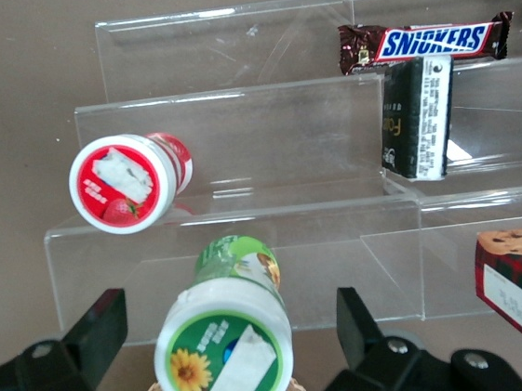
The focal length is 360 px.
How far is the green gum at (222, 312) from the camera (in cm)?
14.4
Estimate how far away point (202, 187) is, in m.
0.301
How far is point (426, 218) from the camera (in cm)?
22.1
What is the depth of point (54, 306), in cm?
38.5
